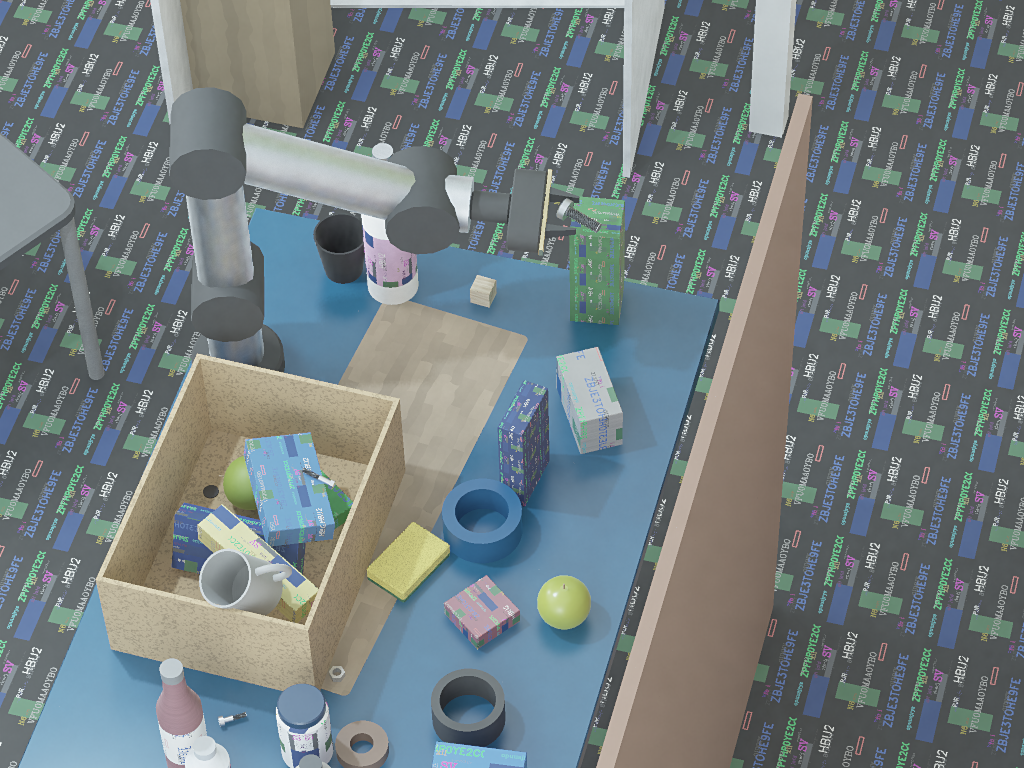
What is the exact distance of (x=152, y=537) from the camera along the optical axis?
176.90 inches

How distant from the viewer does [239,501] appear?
4.530 m

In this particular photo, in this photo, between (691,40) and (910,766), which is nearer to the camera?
(910,766)

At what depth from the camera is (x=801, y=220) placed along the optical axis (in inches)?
181.11

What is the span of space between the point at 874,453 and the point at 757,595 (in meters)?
0.603

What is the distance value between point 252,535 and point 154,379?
1.383m

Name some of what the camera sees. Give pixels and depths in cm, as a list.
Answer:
- box (248, 542): 439.7 cm
- jar (303, 724): 421.6 cm

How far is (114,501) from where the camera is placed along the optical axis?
5577 millimetres

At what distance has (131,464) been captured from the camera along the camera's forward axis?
5.625 m

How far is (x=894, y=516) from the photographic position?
552.3cm

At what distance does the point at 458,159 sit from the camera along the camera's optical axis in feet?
19.830

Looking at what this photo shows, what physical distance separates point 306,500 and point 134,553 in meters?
0.248

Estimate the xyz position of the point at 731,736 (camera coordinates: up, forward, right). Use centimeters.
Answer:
(-56.4, 514.8, 35.1)

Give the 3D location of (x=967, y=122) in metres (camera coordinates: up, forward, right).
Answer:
(0.494, 6.074, 0.860)

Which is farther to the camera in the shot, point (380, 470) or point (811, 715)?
point (811, 715)

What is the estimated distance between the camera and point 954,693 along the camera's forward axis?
5.303 metres

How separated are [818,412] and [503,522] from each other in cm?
124.5

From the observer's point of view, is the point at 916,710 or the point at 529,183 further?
the point at 916,710
